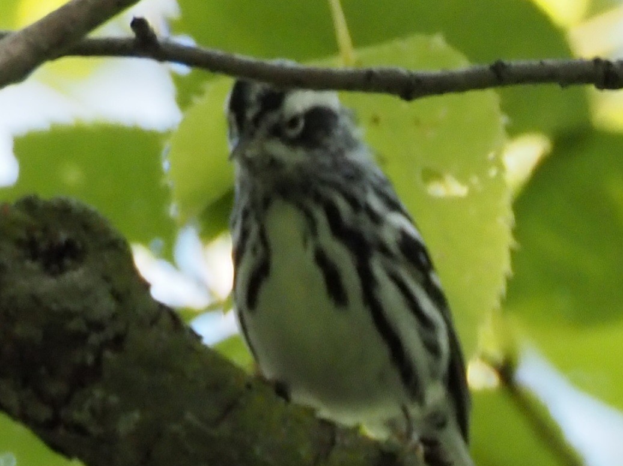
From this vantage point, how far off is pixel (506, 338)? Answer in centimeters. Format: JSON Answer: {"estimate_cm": 35.0}
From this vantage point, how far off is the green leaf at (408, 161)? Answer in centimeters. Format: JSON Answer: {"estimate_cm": 35.5}
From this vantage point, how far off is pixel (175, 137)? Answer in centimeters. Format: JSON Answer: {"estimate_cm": 34.5}
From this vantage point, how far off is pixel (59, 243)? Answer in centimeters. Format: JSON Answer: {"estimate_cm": 28.1}
